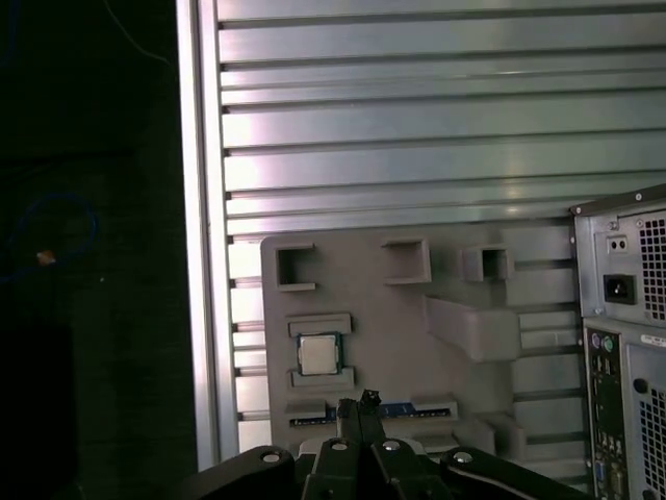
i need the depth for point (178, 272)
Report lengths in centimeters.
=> 123 cm.
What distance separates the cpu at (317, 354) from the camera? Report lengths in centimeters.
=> 35 cm.
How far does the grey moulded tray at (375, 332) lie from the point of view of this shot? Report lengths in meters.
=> 0.37 m.
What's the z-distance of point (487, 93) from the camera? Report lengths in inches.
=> 15 in.
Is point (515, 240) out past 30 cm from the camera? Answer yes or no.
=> Yes.
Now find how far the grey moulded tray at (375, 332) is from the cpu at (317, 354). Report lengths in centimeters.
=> 6 cm.
